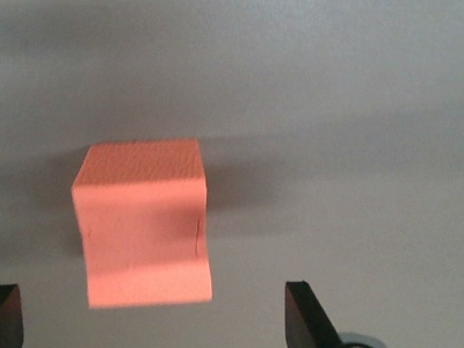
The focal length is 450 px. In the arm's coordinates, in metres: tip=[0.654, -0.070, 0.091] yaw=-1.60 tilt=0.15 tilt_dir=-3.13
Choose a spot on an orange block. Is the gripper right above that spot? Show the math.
Orange block: at (144, 223)
Going straight down, the gripper lands at: (158, 230)
Error right in the image ≈ -0.006 m
Error up in the image ≈ 0.004 m
Image right, in the arm's axes = (cos(yaw), sin(yaw)) = (cos(-1.60), sin(-1.60)) = (-0.029, -1.000)
Image up, in the arm's axes = (-sin(yaw), cos(yaw)) = (1.000, -0.029)
Move = error right · image right + error up · image up = -0.006 · (-0.029, -1.000) + 0.004 · (1.000, -0.029) = (0.004, 0.006) m
New position = tip + move = (0.654, -0.070) + (0.004, 0.006) = (0.658, -0.064) m
Length of the move = √(0.004² + 0.006²) = 0.007 m
Lined up (within 0.02 m)? 0.007 < 0.02, so yes
